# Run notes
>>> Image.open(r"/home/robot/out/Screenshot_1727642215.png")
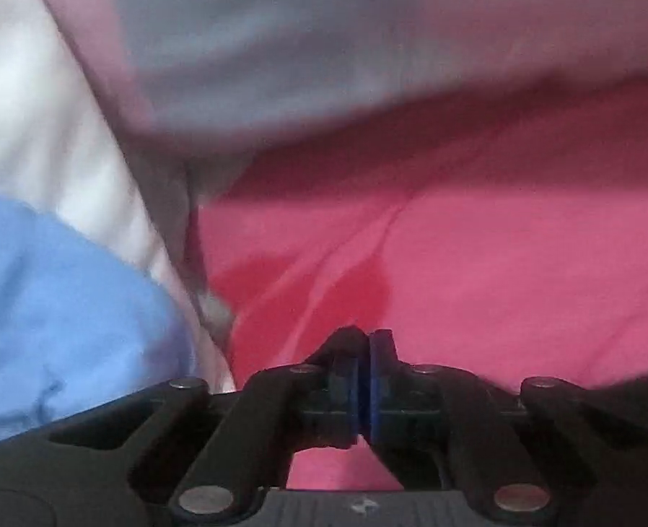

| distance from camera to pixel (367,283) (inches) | 10.7 |
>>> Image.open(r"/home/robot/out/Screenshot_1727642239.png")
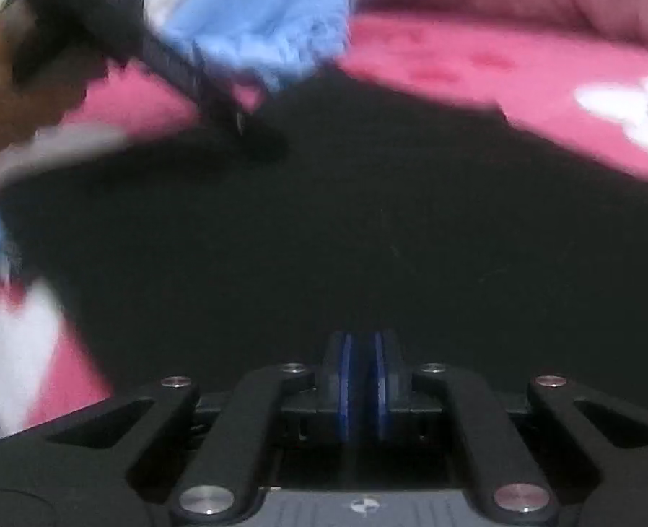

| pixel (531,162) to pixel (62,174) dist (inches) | 10.6 |
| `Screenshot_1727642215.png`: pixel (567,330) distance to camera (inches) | 8.4 |
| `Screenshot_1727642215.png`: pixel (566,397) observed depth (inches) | 3.3 |
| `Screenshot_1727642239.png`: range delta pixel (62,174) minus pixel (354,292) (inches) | 3.5 |
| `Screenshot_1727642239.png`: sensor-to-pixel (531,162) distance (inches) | 11.3 |
